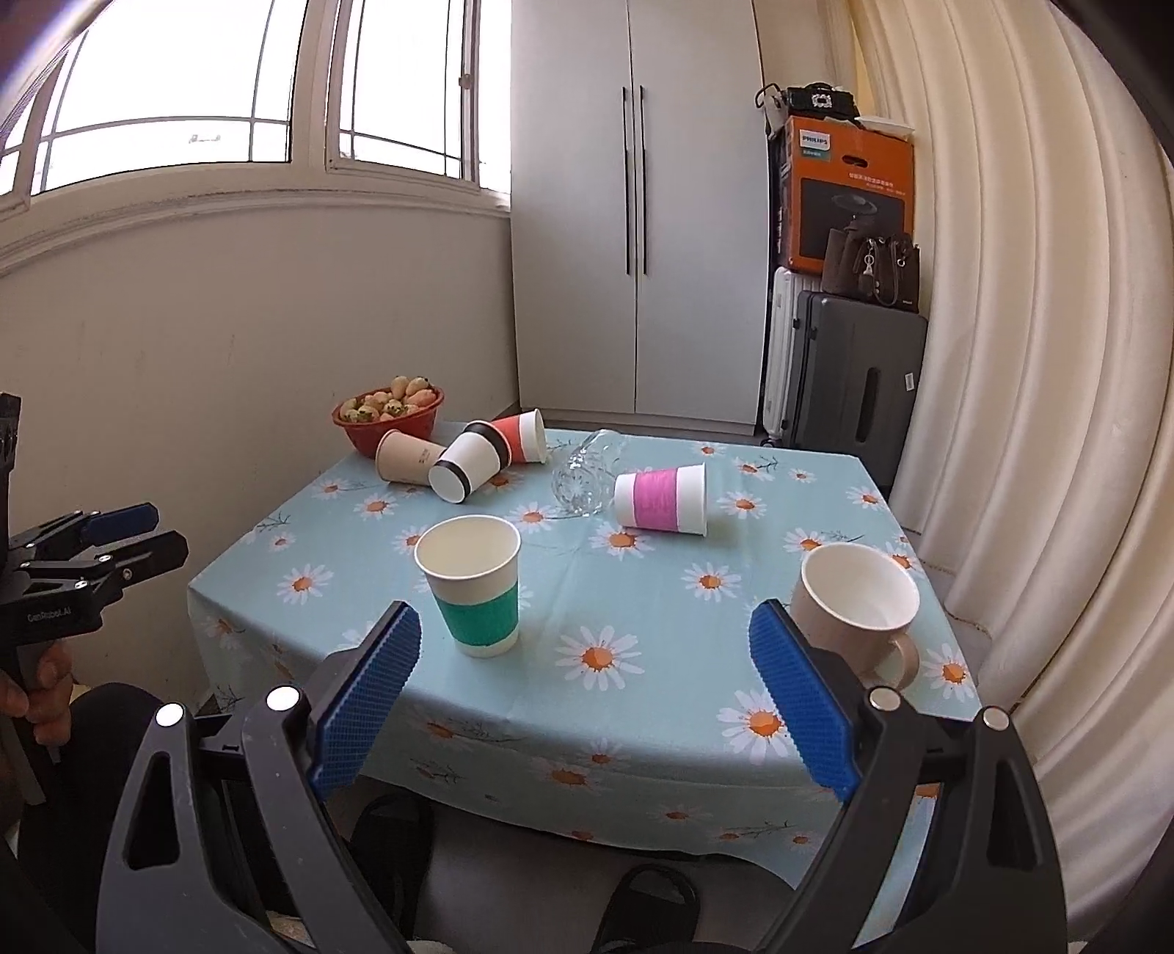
How far back from the lens is the green-banded paper cup at (x=467, y=558)? Roughly is fine. -> 33 cm.
Depth-wise, the beige mug at (x=853, y=604) or the brown cup at (x=405, y=459): which comes first? -> The beige mug.
Could you work out the distance between the beige mug at (x=853, y=604) and the brown cup at (x=405, y=459)? Roughly is fine. -> 52 cm.
